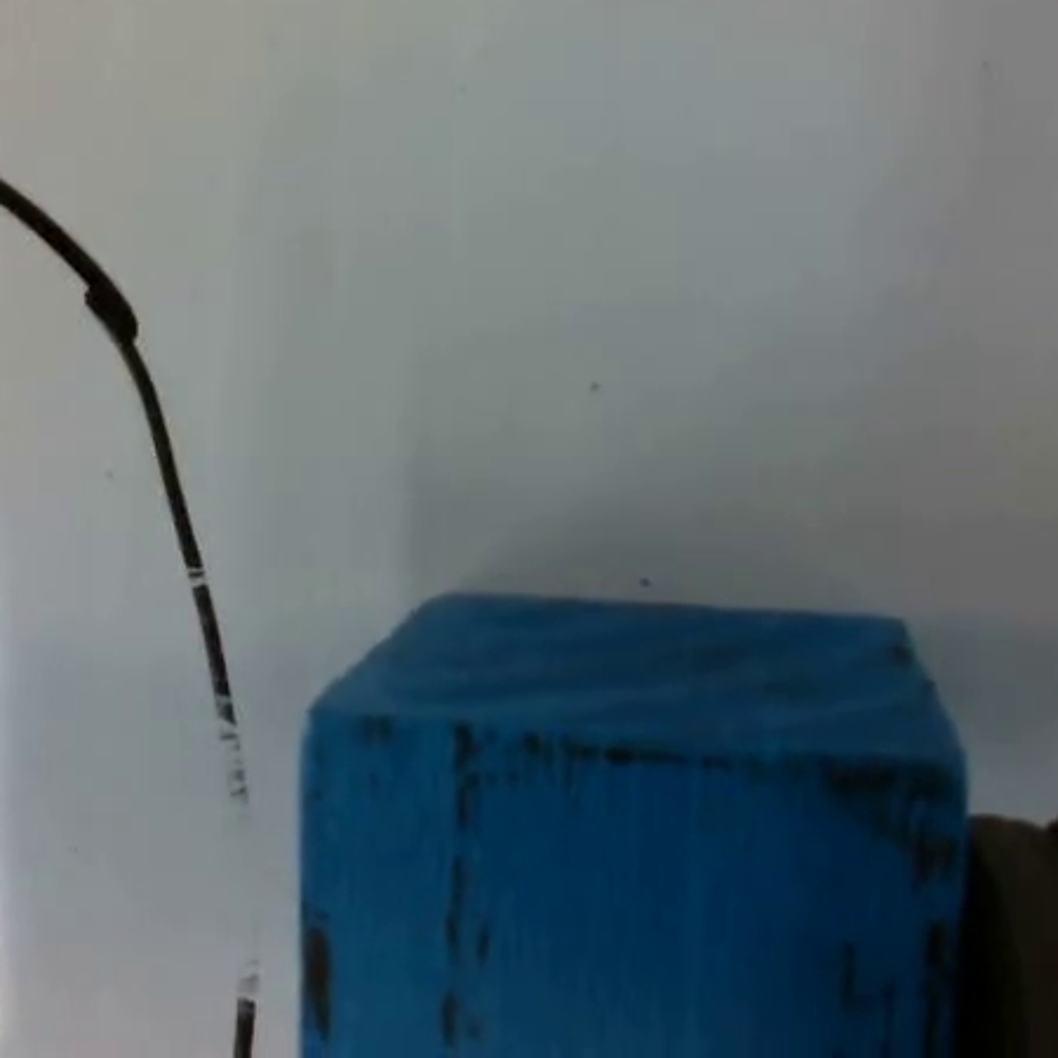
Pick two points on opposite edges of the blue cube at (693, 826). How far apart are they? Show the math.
Real size ~ 4.8 cm
Opposite edges: (302, 826), (967, 826)
Size in the image = 967 - 302 = 665 px
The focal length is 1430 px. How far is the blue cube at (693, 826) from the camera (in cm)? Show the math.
Distance = focal length * real size / size in the image = 1430 * 4.8 / 665 = 10.3 cm
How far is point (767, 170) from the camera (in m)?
0.143
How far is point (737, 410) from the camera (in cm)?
14.7
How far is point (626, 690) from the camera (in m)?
0.118
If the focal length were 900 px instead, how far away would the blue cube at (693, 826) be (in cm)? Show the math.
Distance = focal length * real size / size in the image = 900 * 4.8 / 665 = 6.5 cm
